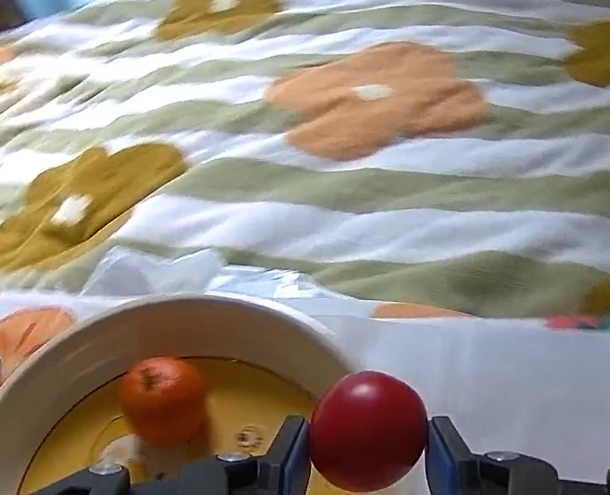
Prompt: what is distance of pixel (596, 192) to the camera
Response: 55.5 cm

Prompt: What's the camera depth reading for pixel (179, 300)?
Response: 26.6 cm

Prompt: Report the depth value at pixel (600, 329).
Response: 25.2 cm

